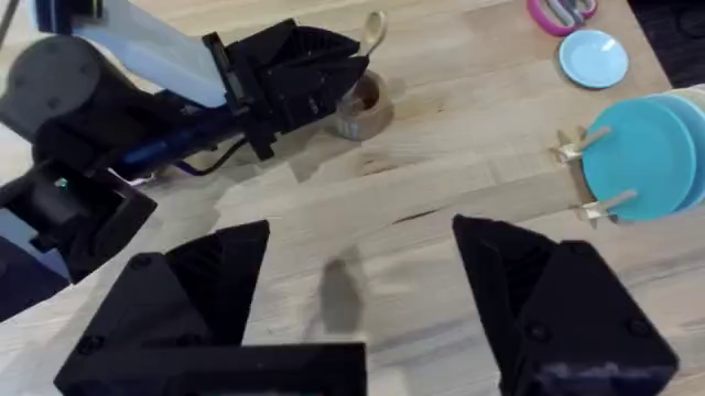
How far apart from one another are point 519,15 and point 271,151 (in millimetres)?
370

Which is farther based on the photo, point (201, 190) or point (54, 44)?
point (201, 190)

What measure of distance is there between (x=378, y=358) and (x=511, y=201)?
215mm

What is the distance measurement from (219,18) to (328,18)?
0.450 feet

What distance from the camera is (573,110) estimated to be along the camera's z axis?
0.465 meters

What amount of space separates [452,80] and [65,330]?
0.493 metres

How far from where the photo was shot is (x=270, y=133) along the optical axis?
0.322m

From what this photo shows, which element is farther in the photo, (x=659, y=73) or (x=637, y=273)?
(x=659, y=73)

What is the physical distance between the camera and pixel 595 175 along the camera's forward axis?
0.420 metres

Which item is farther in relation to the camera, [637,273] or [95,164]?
[637,273]

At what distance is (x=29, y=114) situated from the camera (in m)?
0.236

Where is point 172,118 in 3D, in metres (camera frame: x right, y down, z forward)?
(-0.140, -0.056, 0.304)

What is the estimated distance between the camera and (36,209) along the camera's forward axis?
0.882 feet

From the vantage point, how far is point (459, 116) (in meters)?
0.464

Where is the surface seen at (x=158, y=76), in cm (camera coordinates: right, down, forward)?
(-13.1, -7.7, 26.5)

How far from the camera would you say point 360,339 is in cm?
39.7

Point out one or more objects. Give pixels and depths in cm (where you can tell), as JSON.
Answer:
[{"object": "tan-brown container", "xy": [360, 107]}, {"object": "spoon", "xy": [375, 28], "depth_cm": 33.8}]

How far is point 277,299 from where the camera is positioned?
409 millimetres
